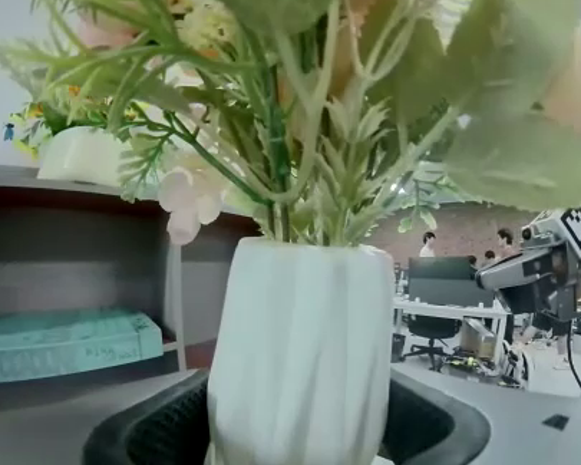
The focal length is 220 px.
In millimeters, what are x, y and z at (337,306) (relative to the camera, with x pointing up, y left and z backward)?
(-27, -17, -74)

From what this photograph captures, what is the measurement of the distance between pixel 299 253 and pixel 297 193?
0.03 meters

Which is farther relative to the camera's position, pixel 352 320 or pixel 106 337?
pixel 106 337

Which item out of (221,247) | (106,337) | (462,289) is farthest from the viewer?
(462,289)

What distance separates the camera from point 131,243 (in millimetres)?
331

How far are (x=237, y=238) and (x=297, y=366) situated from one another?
445 millimetres

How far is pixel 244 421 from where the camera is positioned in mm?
67

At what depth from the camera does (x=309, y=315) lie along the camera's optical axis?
0.07 m

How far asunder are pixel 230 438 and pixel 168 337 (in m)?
0.28

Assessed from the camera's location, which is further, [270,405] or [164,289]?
[164,289]

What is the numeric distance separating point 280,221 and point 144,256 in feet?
1.18

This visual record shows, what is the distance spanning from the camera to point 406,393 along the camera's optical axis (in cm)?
6.8

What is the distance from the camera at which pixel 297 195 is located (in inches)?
3.61

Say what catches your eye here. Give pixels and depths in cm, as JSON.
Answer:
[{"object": "white ribbed vase", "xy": [300, 398], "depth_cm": 6.5}]

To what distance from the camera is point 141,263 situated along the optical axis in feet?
1.12

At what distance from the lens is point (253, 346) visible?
7.3 cm

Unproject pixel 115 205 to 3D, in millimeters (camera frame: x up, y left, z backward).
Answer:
(46, 256, -273)

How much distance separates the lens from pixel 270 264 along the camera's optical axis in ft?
0.26
